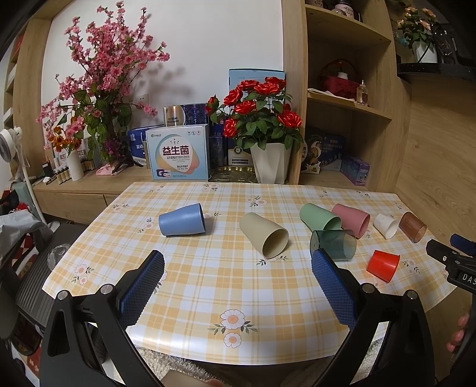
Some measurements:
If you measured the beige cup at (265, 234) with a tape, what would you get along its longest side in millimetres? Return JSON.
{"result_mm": 123}
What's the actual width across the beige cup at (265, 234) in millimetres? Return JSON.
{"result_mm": 64}
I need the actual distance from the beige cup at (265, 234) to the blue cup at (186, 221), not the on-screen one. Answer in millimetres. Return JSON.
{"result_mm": 179}
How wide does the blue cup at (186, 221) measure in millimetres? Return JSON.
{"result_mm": 63}
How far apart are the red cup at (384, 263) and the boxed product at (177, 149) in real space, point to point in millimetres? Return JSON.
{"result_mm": 799}
